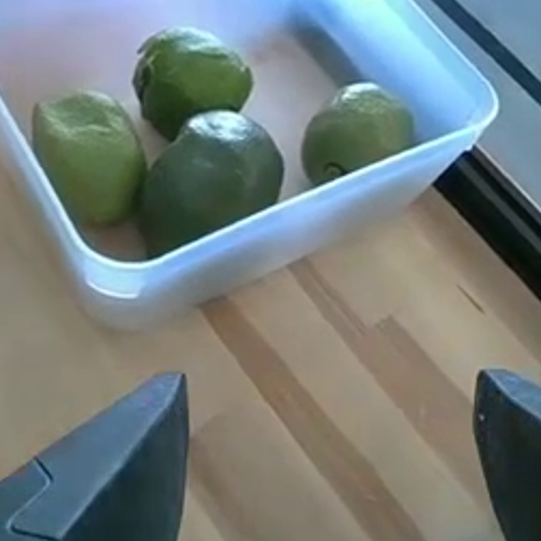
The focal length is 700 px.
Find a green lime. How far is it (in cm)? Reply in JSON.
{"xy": [86, 147], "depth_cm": 25.9}
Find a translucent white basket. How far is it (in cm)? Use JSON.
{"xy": [301, 3], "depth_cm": 34.6}
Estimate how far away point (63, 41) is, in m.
0.279
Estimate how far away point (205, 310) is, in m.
0.284
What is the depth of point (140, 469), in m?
0.076
